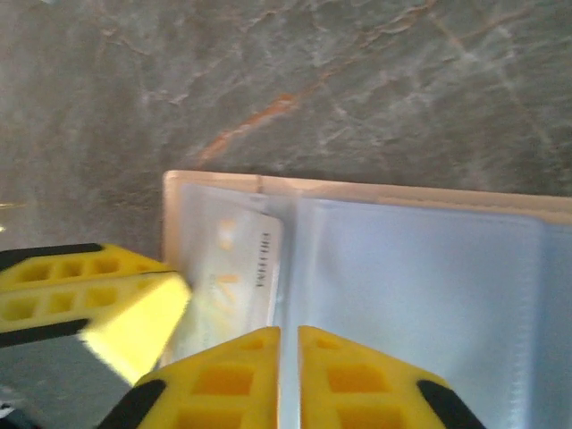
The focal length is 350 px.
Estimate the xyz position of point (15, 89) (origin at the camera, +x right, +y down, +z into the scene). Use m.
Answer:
(-0.217, -0.097, 0.275)

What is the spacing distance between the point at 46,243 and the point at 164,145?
17.1 cm

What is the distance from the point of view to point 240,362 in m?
0.071

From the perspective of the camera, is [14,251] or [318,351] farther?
[14,251]

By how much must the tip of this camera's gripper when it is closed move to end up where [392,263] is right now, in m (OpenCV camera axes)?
(0.028, -0.021, 0.001)

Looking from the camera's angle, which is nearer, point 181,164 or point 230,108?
point 230,108

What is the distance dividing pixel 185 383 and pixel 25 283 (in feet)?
0.311

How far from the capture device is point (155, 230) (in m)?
0.170

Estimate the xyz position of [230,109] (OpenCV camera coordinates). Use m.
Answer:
(-0.023, -0.039, 0.133)

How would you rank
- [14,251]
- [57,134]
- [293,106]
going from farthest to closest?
[57,134], [14,251], [293,106]

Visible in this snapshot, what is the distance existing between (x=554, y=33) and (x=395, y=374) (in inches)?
3.05

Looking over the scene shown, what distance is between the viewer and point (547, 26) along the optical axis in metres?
0.074

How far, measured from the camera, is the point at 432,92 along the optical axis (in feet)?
0.290

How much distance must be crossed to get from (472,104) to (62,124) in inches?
9.54

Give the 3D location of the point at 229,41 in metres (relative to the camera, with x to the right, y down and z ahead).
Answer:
(-0.023, -0.064, 0.130)

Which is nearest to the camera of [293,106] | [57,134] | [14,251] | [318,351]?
[318,351]

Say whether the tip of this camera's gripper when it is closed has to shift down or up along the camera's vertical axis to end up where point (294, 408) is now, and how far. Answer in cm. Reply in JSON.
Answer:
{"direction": "down", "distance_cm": 3.3}

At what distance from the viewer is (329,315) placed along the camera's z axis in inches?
4.20

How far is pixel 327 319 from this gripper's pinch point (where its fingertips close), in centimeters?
1.8

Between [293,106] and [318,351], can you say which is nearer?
[318,351]

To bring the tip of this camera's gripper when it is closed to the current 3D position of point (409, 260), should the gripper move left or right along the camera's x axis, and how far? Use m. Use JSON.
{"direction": "right", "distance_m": 0.031}

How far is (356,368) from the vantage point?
7.1 centimetres

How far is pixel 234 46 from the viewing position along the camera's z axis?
0.129m

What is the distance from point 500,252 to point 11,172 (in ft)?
1.190

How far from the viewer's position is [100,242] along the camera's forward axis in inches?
8.13

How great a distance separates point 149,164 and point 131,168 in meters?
0.017

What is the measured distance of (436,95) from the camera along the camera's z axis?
0.088 m
